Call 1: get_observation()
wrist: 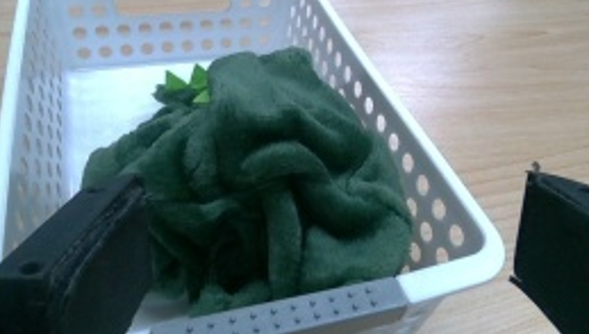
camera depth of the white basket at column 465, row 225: 19.3 centimeters
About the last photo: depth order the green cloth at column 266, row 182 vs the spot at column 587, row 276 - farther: the green cloth at column 266, row 182
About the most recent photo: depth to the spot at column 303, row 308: 15.2 centimeters
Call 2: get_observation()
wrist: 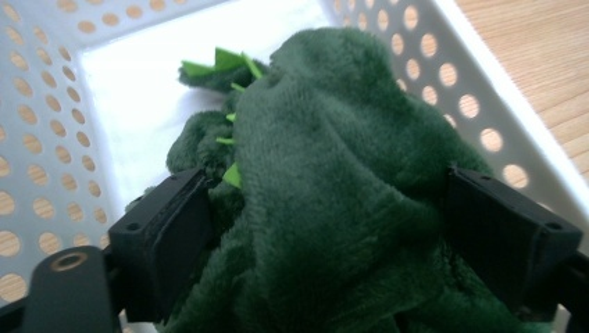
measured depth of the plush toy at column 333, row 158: 7.6 centimeters
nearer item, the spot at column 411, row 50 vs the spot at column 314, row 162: the spot at column 314, row 162
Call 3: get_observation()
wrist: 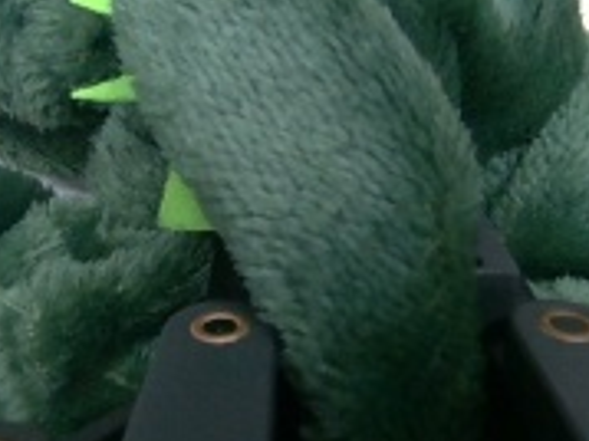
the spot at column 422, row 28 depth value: 8.1 centimeters
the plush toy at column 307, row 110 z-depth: 7.3 centimeters
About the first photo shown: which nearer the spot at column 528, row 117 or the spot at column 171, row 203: the spot at column 171, row 203
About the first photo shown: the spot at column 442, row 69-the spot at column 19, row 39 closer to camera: the spot at column 19, row 39
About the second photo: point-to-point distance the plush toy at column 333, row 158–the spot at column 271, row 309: 3.9 centimeters
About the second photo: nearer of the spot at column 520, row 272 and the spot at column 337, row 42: the spot at column 520, row 272
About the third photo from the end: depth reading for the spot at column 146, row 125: 22.3 centimeters
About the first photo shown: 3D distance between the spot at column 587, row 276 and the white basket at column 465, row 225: 11.5 centimeters
